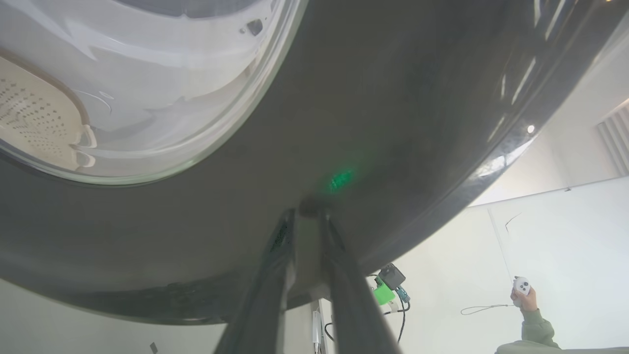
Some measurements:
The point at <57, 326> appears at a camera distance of 371mm.
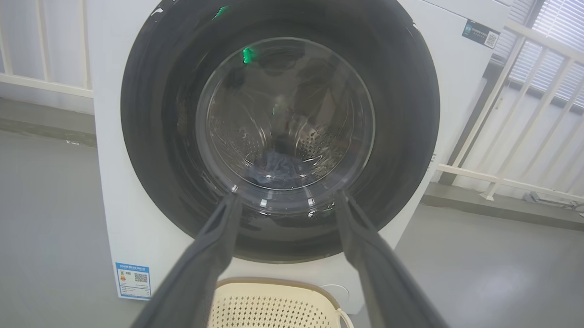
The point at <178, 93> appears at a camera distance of 327mm.
